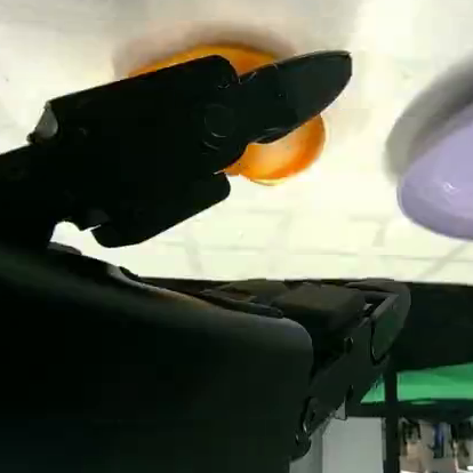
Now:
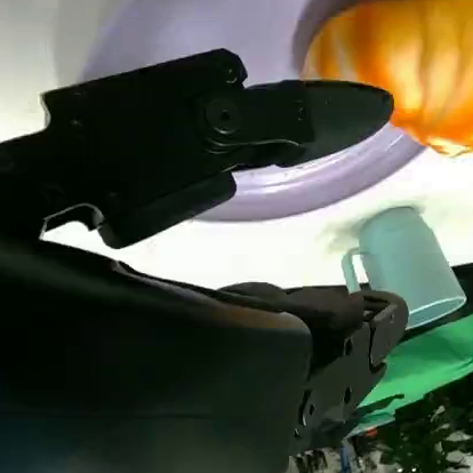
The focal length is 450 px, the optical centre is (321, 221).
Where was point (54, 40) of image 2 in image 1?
[410, 112]
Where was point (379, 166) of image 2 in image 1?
out of view
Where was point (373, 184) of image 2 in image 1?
out of view
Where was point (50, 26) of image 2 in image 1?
[413, 105]
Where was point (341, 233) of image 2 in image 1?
out of view
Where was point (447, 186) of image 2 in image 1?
out of view
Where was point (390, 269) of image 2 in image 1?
out of view
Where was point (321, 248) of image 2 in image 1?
out of view
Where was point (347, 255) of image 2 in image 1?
out of view
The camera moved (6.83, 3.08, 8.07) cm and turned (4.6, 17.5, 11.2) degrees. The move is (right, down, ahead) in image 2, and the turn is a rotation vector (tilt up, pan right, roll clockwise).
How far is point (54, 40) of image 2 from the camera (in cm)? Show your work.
In image 1: (410, 112)
Lens distortion: too large to triangulate
Depth ≈ 17.8 cm
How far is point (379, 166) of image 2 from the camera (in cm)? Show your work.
In image 1: out of view, so can't triangulate
Depth ≈ 29.8 cm
